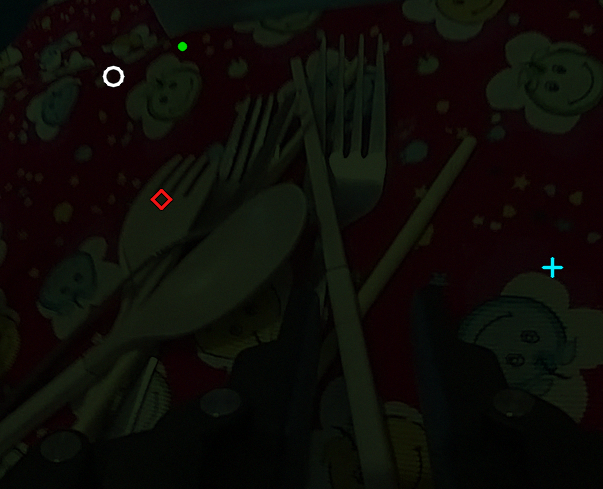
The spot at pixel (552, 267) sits 12 centimeters from the camera.
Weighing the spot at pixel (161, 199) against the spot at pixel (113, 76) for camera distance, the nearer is the spot at pixel (161, 199).
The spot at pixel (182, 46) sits 22 centimeters from the camera.
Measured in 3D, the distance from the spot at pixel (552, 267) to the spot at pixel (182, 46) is 18 centimeters.
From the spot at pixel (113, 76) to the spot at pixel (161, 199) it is 9 centimeters.
